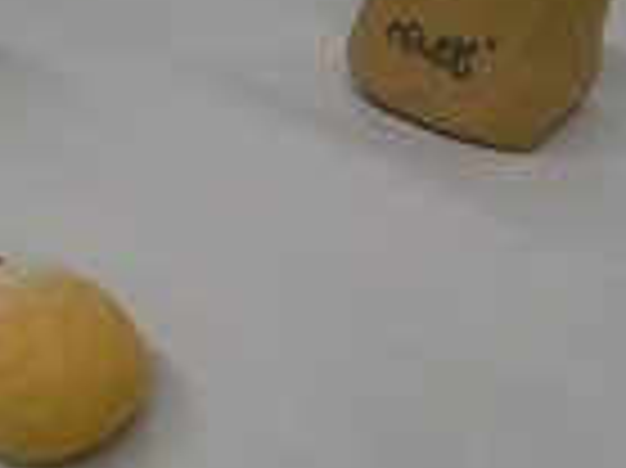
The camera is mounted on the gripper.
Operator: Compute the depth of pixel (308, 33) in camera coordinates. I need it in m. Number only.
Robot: 0.392
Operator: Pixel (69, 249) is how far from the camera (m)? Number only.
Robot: 0.279
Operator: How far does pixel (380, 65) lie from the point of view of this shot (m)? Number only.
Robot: 0.333
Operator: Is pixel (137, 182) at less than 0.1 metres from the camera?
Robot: no
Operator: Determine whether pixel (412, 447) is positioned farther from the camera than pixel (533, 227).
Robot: no
